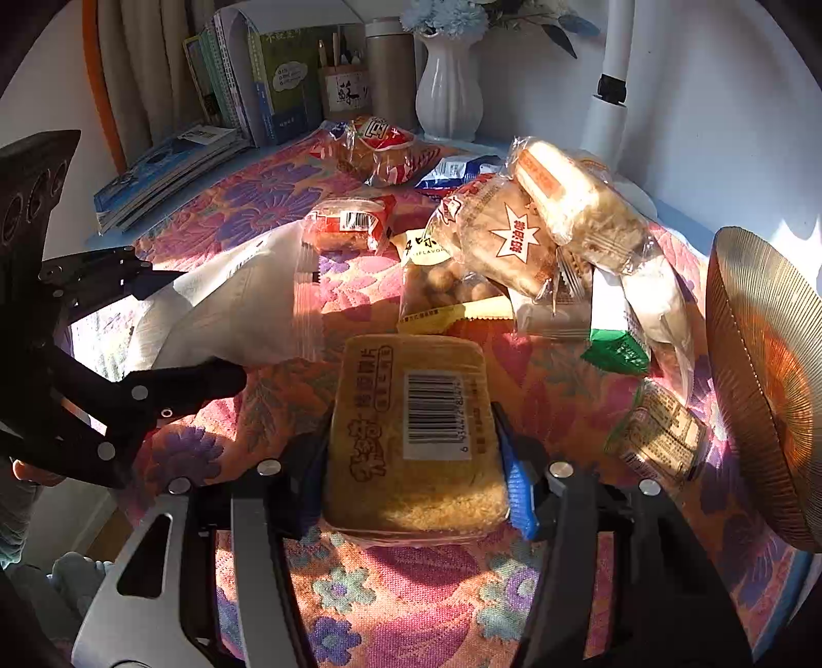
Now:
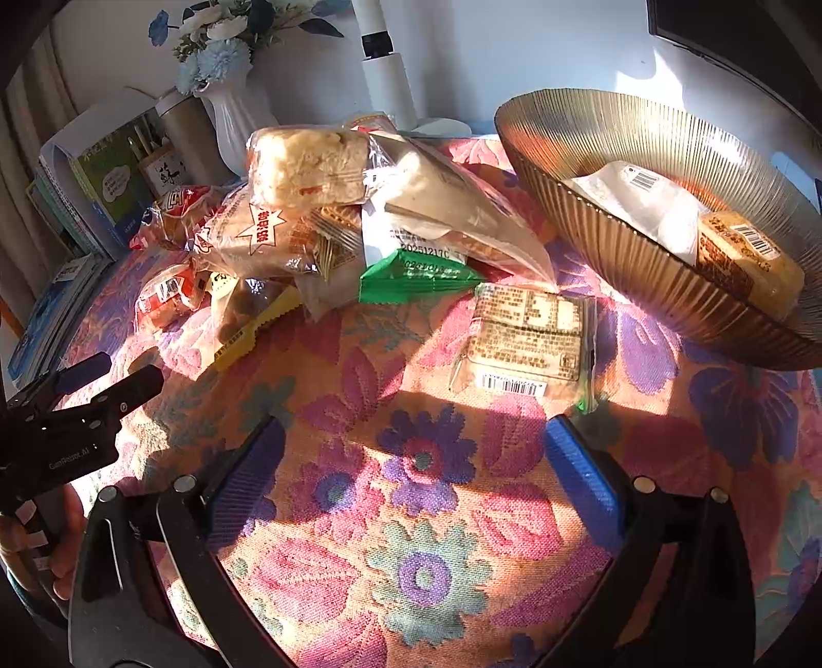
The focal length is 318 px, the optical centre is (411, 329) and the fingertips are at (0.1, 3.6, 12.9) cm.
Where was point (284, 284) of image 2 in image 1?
[498, 291]
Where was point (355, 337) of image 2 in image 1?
[541, 371]
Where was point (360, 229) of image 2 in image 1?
[588, 285]
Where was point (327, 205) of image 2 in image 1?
[580, 255]
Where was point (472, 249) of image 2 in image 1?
[661, 353]
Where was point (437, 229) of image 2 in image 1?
[663, 337]
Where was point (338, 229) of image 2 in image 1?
[572, 274]
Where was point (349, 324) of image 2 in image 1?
[538, 356]
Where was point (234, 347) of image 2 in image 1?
[423, 321]
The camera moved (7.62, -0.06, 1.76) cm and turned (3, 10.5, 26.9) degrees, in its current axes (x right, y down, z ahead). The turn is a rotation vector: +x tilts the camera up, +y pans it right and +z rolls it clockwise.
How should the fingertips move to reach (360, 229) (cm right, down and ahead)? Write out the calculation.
In image 1: (588, 285)
Lens distortion: too large to triangulate
Depth by eye ≈ 15.9 cm
Right of the camera ≈ -2.7 cm
Down from the camera ≈ -5.2 cm
Offset = (right, down, depth) - fingertips = (-2.7, -5.2, 15.9) - (0.1, 3.6, 12.9) = (-2.8, -8.8, 3.0) cm
If I closed now, would that point be between the fingertips? no
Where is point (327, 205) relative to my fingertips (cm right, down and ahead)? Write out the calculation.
In image 1: (580, 255)
Lens distortion: too large to triangulate
Depth by eye ≈ 12.7 cm
Right of the camera ≈ -3.6 cm
Down from the camera ≈ -5.4 cm
Offset = (right, down, depth) - fingertips = (-3.6, -5.4, 12.7) - (0.1, 3.6, 12.9) = (-3.7, -9.0, -0.2) cm
If I closed now, would that point be between the fingertips? no
